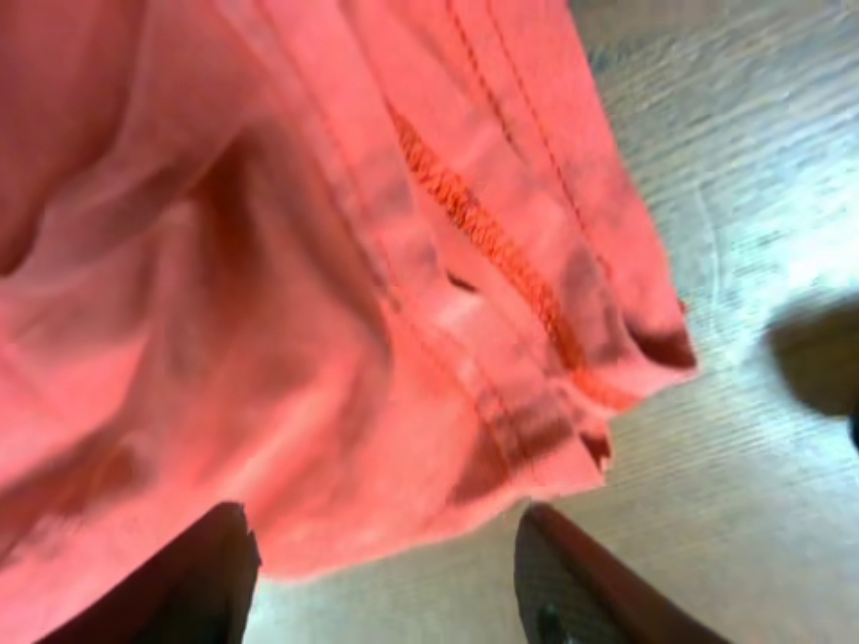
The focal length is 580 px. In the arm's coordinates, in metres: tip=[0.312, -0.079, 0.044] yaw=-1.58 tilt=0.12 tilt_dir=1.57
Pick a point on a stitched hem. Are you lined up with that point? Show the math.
Stitched hem: pixel (496, 251)
Spot straight below the gripper: (410, 374)
Error right in the picture ≈ 0.018 m
Error up in the picture ≈ 0.033 m
Picture right, in the arm's axes = (cos(yaw), sin(yaw)) = (cos(-1.58), sin(-1.58)) = (-0.009, -1.000)
Picture up, in the arm's axes = (-sin(yaw), cos(yaw)) = (1.000, -0.009)
Move = error right × picture right + error up × picture up = 0.018 × (-0.009, -1.000) + 0.033 × (1.000, -0.009) = (0.033, -0.018) m
Goal = tip + move = (0.312, -0.079) + (0.033, -0.018) = (0.345, -0.097) m
Length of the move = √(0.033² + (-0.018)²) = 0.038 m
Lined up (within 0.02 m)? 0.038 ≥ 0.02, so no
